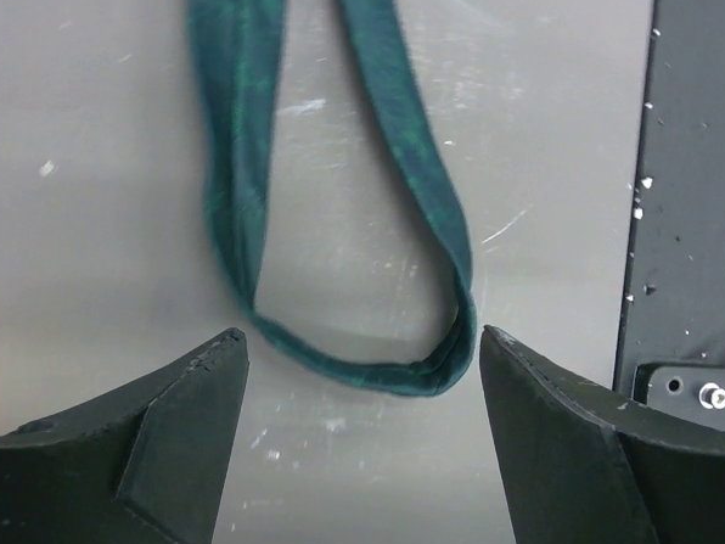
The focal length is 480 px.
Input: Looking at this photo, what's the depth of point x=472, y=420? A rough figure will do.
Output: ~24 centimeters
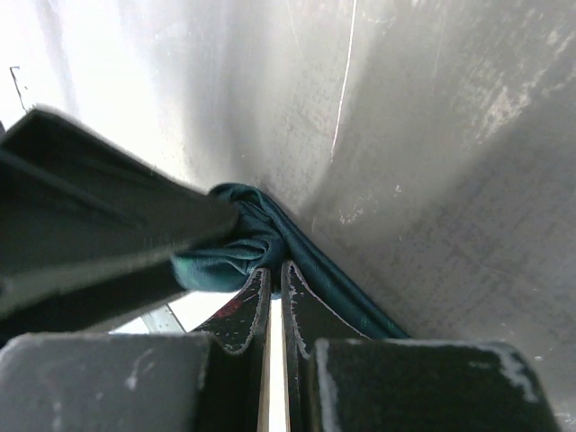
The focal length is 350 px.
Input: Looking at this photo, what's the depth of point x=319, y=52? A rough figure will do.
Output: ~10 centimeters
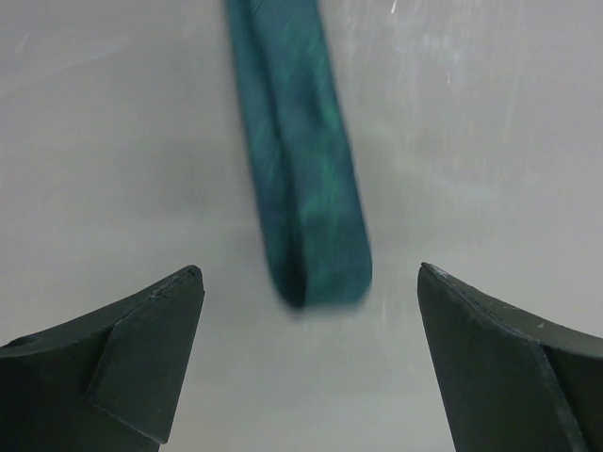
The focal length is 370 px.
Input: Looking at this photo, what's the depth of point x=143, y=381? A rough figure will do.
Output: ~10 centimeters
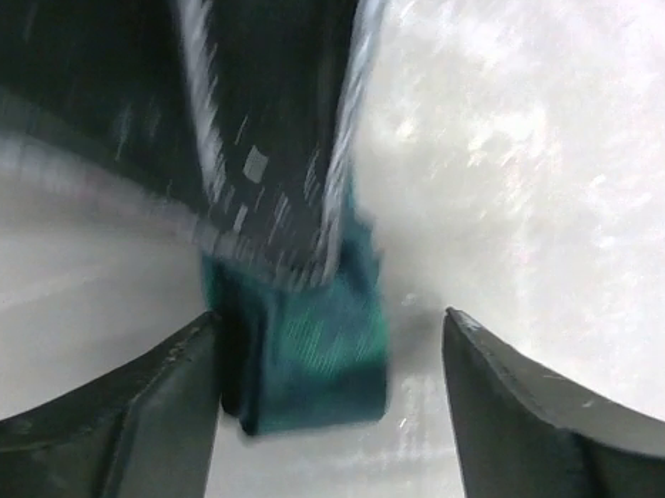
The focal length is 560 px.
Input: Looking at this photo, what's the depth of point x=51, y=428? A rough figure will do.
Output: ~7 centimeters
